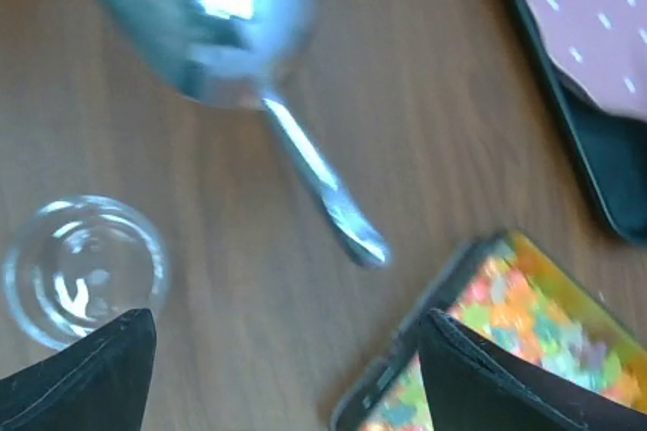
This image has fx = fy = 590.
Measured from the fingertips, the dark tray at 394,358 is 22.5 centimetres away.
